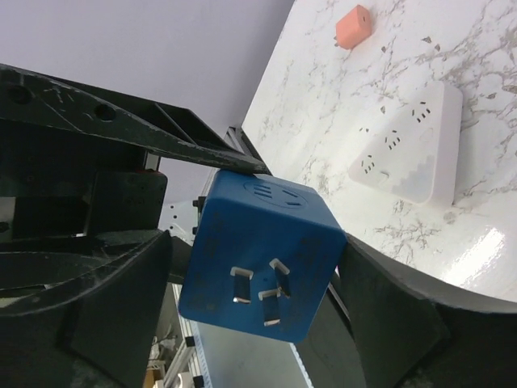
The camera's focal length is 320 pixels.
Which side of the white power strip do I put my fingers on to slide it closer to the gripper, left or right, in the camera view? right
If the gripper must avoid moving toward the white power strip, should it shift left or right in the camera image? left
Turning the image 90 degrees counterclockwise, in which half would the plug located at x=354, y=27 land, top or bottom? top
